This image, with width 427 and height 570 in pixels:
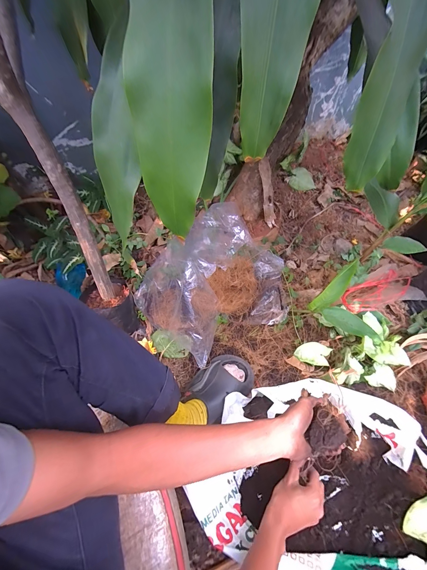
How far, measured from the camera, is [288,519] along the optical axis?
0.41m

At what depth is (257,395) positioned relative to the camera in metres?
0.58

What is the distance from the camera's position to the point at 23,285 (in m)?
0.29

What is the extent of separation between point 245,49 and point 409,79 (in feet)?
0.81

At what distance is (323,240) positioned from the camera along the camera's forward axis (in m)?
0.82

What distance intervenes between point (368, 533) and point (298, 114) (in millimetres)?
945

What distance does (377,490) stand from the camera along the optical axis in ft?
1.56

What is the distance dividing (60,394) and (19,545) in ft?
0.55

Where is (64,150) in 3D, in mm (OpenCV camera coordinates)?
(-523, -472, 850)

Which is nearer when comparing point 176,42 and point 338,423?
point 176,42

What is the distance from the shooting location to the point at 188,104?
0.744 feet

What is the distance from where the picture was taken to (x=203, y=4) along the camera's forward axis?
0.18 meters

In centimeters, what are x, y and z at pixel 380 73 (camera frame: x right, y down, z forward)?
(21.0, -26.4, 30.3)

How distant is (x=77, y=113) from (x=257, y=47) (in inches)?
30.53

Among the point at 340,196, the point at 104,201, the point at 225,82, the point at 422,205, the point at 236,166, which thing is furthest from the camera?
the point at 340,196

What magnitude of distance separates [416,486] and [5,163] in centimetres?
136.7

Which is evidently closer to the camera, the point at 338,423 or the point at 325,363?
the point at 338,423

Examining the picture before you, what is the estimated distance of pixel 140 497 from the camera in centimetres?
45.0

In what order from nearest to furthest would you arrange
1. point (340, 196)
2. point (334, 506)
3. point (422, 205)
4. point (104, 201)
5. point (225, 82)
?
point (225, 82), point (334, 506), point (422, 205), point (104, 201), point (340, 196)

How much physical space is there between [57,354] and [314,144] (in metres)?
1.18

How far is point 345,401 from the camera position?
526 millimetres

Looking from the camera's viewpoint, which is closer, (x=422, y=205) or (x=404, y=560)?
(x=404, y=560)

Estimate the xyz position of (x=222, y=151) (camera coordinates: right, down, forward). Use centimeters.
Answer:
(1.6, -23.2, 42.2)
